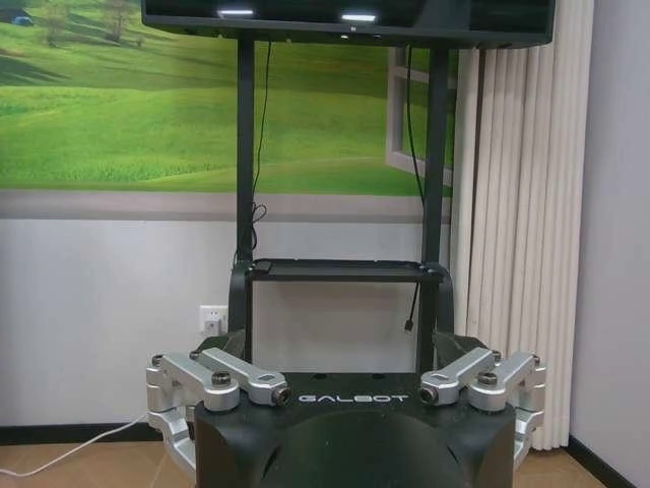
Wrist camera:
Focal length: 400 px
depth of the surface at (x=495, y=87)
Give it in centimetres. 107.3 centimeters
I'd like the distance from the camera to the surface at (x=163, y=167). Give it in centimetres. 115.1 centimeters
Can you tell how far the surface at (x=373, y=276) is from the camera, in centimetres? 93.4 centimeters
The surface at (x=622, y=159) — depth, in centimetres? 103.3 centimeters
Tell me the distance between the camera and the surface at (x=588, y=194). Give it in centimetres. 114.0 centimeters
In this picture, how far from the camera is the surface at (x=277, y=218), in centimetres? 120.3 centimeters
